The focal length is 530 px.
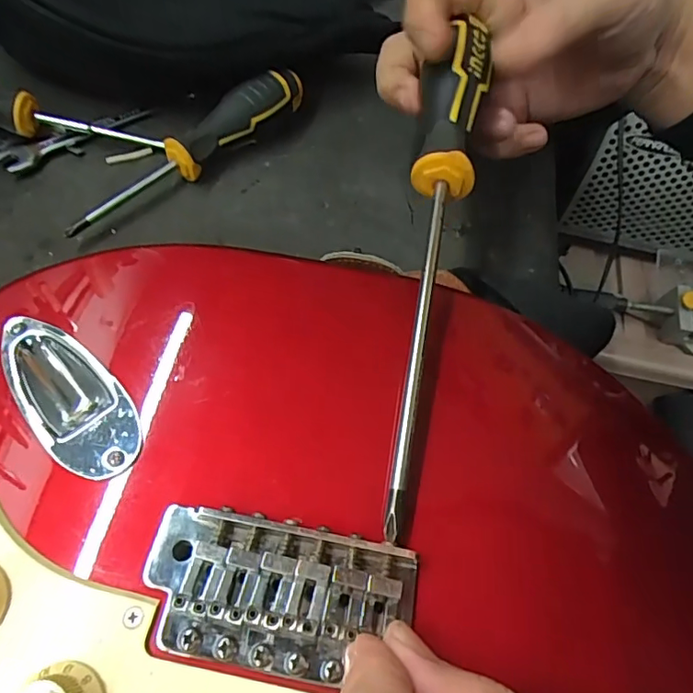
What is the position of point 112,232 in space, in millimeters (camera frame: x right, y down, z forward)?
(-130, -63, 295)

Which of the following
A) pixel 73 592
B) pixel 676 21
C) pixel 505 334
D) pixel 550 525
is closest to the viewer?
pixel 73 592

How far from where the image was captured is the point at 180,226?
0.981ft

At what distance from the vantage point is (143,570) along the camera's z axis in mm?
164

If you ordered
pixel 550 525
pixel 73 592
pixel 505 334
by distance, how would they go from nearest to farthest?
pixel 73 592 → pixel 550 525 → pixel 505 334

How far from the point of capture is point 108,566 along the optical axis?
0.541 ft

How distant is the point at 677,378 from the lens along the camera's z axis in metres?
0.732

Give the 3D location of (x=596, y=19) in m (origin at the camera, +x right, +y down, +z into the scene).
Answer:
(0.114, -0.149, 0.243)

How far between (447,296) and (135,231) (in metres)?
0.180

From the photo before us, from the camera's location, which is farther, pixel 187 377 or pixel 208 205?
pixel 208 205

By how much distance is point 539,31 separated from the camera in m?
0.243

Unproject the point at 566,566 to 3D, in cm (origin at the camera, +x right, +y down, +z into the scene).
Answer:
(7.2, 7.2, 17.5)

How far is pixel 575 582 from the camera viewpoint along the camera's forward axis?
0.566 feet

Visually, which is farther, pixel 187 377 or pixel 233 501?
pixel 187 377

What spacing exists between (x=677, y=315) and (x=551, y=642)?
0.704 metres

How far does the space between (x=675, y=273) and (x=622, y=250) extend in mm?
87

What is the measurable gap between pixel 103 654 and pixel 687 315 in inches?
31.05

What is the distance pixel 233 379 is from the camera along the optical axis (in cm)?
20.1

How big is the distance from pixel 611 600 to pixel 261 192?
26.3cm

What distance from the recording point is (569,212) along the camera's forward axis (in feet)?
2.600

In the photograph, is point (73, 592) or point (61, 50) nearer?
point (73, 592)

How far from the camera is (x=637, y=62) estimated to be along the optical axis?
0.942 feet

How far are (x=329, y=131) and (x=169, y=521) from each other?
268 mm
